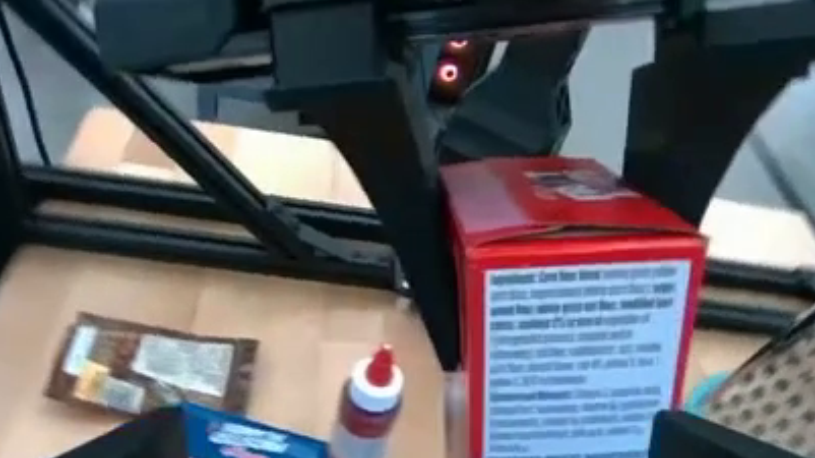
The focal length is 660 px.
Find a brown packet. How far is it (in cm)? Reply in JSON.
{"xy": [131, 367], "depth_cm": 42.8}
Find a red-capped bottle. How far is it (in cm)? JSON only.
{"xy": [374, 387], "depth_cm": 35.5}
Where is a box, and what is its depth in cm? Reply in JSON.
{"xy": [582, 257], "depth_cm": 11.9}
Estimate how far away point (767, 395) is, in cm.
44.4
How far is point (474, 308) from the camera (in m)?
0.12
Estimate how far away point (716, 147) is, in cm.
13.7
